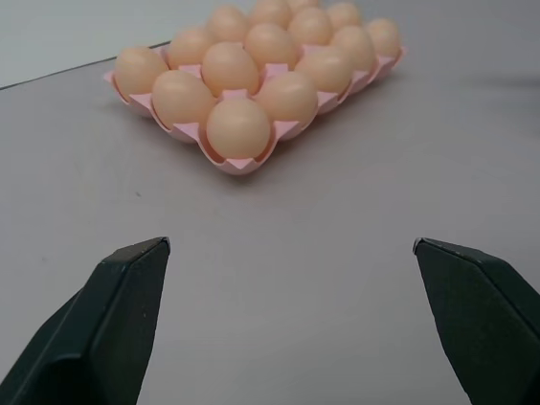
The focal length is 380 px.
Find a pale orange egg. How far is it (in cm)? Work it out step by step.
Pixel: (138, 66)
Endpoints: (120, 90), (152, 51)
Apparent size = √((152 - 120)² + (90 - 51)²) = 50 px
True size ≈ 3.5 cm
Distance from the camera = focal length · true size / apparent size = 380 · 3.5 / 50 = 26.6 cm
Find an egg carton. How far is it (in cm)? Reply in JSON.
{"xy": [190, 133], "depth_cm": 22.9}
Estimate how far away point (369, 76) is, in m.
0.295
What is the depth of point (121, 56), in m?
0.249
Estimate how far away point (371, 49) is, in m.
0.289
